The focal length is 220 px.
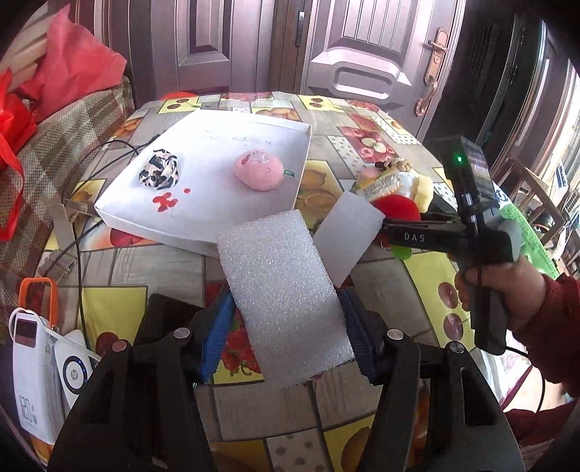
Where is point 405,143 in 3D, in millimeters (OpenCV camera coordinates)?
(322, -255, 511)

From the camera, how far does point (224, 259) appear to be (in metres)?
0.11

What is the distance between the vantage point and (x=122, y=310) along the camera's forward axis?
18.2 centimetres

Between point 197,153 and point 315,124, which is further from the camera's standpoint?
point 315,124

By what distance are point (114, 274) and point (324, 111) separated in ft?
2.03

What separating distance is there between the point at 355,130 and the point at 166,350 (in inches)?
23.07

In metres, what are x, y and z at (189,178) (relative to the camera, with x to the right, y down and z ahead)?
(-0.149, -0.091, 0.312)

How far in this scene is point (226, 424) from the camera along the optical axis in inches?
5.37

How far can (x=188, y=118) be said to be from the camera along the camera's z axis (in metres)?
0.38

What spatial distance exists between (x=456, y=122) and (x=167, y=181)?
7.275 ft

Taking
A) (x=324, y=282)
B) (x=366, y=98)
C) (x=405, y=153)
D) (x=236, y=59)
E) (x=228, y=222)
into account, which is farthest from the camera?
(x=366, y=98)

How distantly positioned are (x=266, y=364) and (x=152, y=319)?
14.8 centimetres

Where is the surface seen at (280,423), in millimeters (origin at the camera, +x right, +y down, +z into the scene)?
(-6, 159, 143)

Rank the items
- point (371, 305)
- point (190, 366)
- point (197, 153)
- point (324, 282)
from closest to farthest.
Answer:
point (190, 366) < point (324, 282) < point (371, 305) < point (197, 153)

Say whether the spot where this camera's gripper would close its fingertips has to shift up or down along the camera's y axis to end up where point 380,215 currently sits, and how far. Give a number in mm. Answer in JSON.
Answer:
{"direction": "up", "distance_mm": 57}

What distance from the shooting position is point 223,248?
0.377 feet

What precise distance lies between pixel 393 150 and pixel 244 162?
1.250 ft

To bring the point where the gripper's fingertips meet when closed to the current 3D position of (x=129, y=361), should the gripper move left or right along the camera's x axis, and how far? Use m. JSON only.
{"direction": "left", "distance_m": 0.054}

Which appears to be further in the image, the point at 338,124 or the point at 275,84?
the point at 275,84

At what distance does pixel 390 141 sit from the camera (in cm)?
50.4

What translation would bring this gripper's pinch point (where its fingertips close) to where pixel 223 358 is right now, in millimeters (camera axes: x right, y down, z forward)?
(-57, 75, 45)

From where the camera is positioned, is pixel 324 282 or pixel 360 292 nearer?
pixel 324 282

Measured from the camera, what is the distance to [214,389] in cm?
15.6

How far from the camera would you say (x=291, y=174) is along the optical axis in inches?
12.34

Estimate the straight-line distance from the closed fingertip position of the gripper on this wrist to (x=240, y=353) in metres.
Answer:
0.10

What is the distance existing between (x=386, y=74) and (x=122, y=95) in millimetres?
1057

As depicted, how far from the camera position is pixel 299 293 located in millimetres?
107
